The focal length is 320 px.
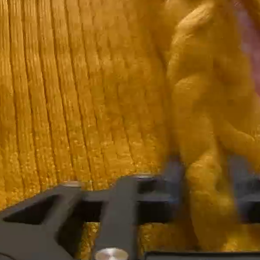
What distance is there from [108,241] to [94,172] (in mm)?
88

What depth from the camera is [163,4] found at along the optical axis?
192 mm

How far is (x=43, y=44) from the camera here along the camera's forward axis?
0.180m

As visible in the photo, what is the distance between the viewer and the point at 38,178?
0.154 metres

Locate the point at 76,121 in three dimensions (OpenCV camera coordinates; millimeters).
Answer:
(-28, -4, 169)

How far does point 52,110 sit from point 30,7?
0.232 ft

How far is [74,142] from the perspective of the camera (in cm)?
16.4

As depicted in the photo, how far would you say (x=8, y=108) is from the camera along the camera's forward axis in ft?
0.531

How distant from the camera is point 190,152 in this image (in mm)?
143

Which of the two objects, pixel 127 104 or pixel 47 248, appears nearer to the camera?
pixel 47 248

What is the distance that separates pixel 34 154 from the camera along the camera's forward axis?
0.158 meters

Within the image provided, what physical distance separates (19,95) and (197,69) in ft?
0.312

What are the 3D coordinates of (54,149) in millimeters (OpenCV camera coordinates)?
(-38, 10, 161)

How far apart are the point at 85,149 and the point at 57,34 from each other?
71mm

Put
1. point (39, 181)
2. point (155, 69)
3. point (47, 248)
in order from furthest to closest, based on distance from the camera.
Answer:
point (155, 69) > point (39, 181) > point (47, 248)

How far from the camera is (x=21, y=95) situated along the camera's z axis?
0.545 ft

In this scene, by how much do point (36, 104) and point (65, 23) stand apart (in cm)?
5.6

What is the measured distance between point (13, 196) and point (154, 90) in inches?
3.79

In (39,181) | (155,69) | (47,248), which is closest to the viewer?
(47,248)

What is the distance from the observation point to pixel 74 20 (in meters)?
0.191

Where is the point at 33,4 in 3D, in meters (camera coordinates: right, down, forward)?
(-0.064, -0.075, 0.188)

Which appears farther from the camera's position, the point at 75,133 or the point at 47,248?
the point at 75,133

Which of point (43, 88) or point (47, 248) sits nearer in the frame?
point (47, 248)
